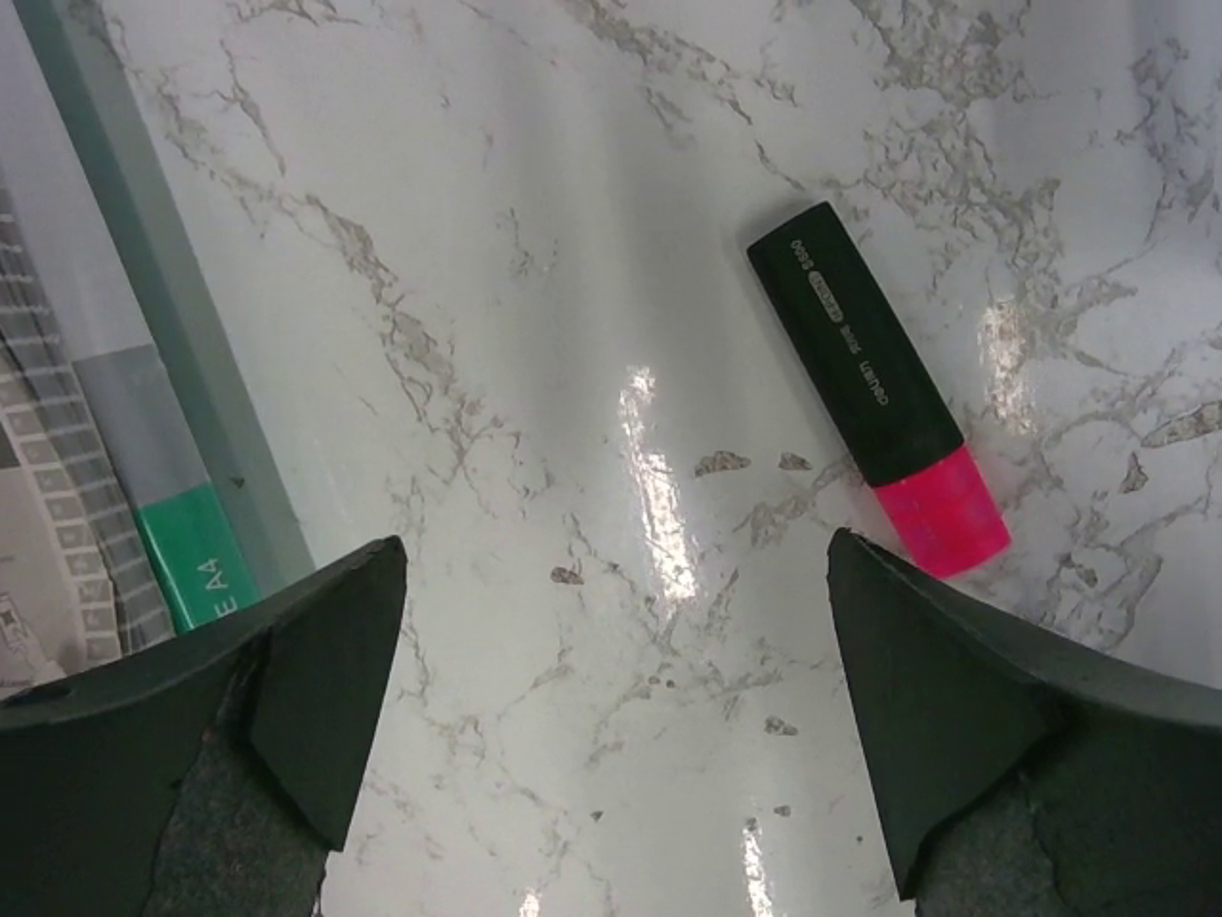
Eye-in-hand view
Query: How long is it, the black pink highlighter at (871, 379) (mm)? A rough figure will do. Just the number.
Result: 104
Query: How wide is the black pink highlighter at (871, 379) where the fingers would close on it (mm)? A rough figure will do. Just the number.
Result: 26
